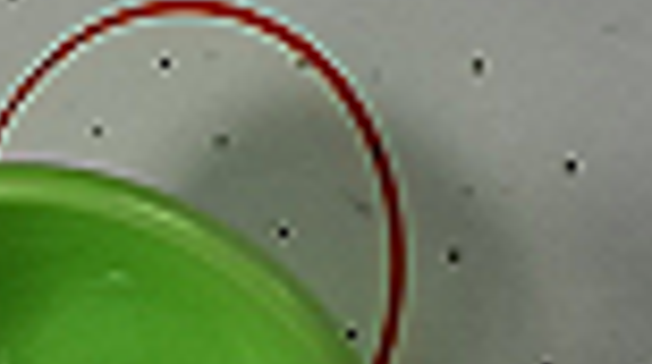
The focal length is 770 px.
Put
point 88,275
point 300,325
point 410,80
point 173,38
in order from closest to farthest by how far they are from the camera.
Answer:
point 300,325 < point 88,275 < point 410,80 < point 173,38

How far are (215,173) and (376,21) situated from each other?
0.048 metres

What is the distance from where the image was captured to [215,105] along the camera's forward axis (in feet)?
0.564

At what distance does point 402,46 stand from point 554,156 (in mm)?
37

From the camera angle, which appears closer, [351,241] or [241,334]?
[241,334]

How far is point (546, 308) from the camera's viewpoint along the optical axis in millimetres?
138

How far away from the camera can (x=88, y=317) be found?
5.42 inches

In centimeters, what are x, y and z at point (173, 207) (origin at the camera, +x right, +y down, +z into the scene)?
(-2.2, 0.4, 10.9)

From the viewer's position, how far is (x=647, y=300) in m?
0.131

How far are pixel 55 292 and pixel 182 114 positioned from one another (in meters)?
0.057

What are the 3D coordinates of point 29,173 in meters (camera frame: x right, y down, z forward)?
(-0.044, -0.001, 0.112)

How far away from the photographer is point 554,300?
0.138m

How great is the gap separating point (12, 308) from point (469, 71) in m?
0.096

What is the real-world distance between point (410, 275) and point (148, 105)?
7.6cm

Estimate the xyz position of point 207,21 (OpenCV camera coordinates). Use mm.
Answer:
(-28, -37, 176)

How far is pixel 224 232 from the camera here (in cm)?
10.9

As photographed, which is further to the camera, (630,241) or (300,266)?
(300,266)

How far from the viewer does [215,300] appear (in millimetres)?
131

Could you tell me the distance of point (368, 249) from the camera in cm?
15.3

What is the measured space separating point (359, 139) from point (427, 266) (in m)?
0.029

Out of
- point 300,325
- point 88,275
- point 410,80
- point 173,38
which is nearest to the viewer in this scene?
point 300,325

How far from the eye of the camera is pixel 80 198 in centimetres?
11.1
